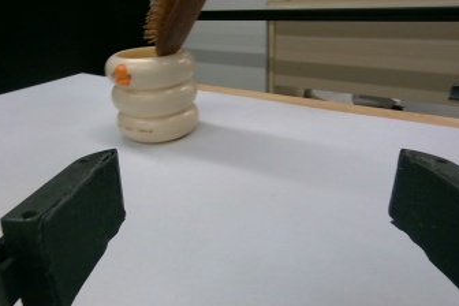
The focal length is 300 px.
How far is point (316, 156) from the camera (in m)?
0.31
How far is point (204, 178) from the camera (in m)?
0.28
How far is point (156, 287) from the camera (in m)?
0.18
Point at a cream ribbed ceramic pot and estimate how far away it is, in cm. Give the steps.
Location: (156, 89)
Opposite edges: (112, 97), (195, 92)
Span in pixels = √((195 - 112)² + (97 - 92)²) = 83 px
Real span ≈ 9.5 cm
Depth = focal length · real span / span in pixels = 300 · 9.5 / 83 = 34.3 cm
